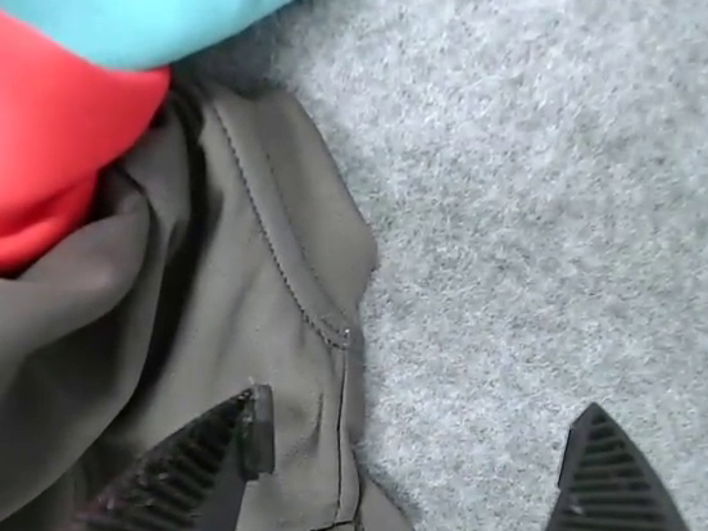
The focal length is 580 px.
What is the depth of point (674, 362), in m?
0.163
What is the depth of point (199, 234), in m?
0.126
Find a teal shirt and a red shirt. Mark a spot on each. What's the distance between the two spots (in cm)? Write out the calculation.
Teal shirt: at (128, 27), depth ≈ 9.8 cm
Red shirt: at (0, 143), depth ≈ 9.4 cm
Difference across the image ≈ 2.8 cm
Depth difference = 9.8 - 9.4 = 0.4 cm
Total distance = √(difference across the image² + depth difference²) = √(2.8² + 0.4²) = 2.8 cm
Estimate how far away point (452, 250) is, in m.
0.154
